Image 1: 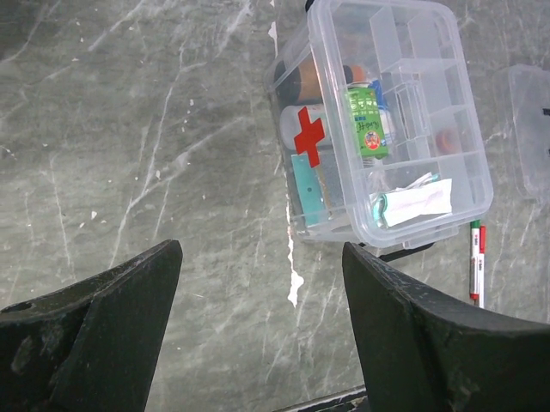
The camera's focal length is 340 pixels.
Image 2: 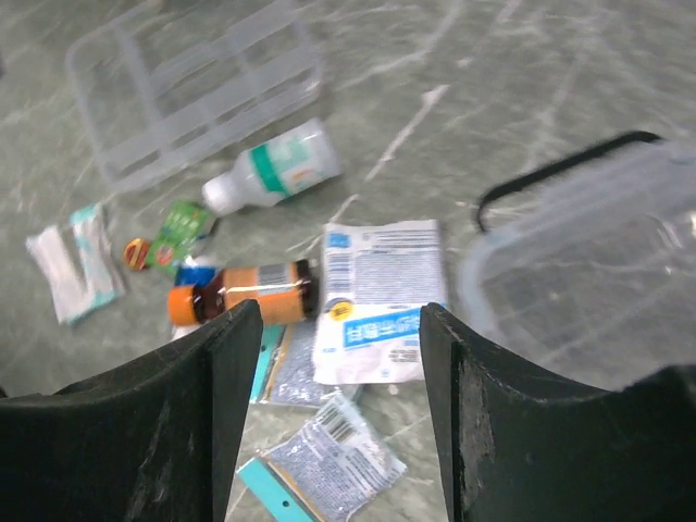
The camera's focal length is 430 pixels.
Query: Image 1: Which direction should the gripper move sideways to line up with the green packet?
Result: right
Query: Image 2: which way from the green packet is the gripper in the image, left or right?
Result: right
